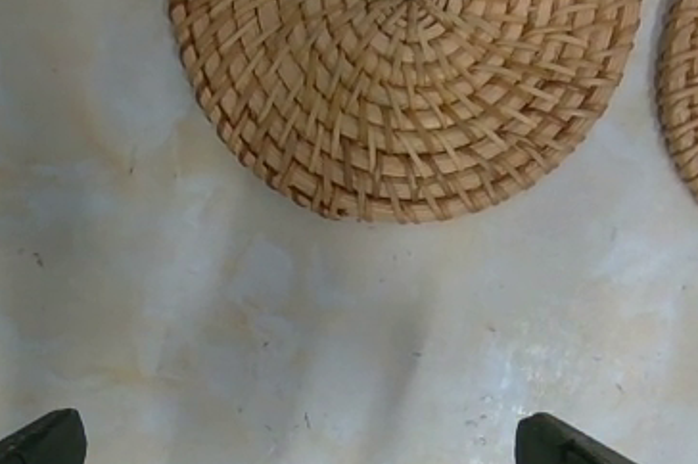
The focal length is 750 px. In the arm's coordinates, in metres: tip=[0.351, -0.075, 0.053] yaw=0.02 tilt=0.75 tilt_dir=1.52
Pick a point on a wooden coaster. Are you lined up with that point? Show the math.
Wooden coaster: pixel (403, 43)
Spot straight below the gripper: (293, 395)
Gap right in the image ≈ 0.026 m
Gap up in the image ≈ 0.083 m
Image right, in the arm's axes = (cos(yaw), sin(yaw)) = (cos(0.02), sin(0.02)) = (1.000, 0.020)
Image up, in the arm's axes = (-sin(yaw), cos(yaw)) = (-0.020, 1.000)
Move = gap right × image right + gap up × image up = 0.026 × (1.000, 0.020) + 0.083 × (-0.020, 1.000) = (0.024, 0.084) m
New position = tip + move = (0.351, -0.075) + (0.024, 0.084) = (0.375, 0.009) m
Distance to move = √(0.024² + 0.084²) = 0.087 m
Lined up (within 0.02 m)? 0.087 ≥ 0.02, so no
